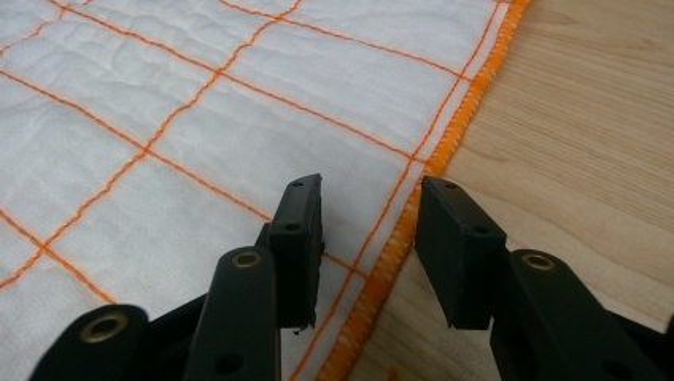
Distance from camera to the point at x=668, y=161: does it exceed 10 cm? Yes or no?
Yes
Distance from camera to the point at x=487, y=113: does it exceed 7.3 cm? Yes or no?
Yes
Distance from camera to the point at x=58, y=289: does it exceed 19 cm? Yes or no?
No
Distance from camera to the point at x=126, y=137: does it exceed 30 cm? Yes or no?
No
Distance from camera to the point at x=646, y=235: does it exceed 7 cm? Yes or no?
Yes
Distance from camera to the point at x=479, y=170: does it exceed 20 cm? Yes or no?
No
